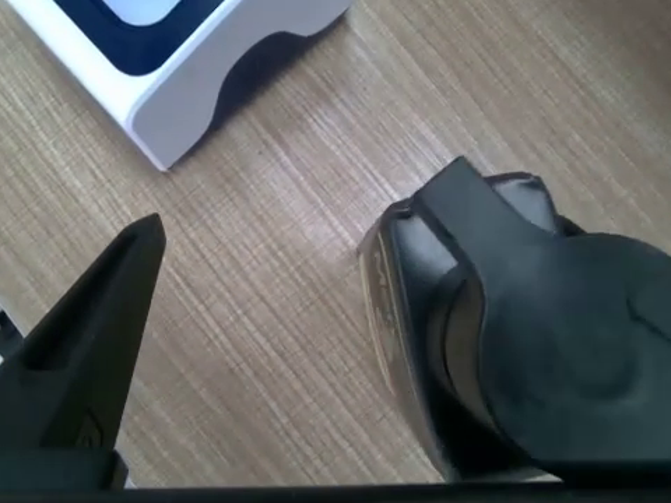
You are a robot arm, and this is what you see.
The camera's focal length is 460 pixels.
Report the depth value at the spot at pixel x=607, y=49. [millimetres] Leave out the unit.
199
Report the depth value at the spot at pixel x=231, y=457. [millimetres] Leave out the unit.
179
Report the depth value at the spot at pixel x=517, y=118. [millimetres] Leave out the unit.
195
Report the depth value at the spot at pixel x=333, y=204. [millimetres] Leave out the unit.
190
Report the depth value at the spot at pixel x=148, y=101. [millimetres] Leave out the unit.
136
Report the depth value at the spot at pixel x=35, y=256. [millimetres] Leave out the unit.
185
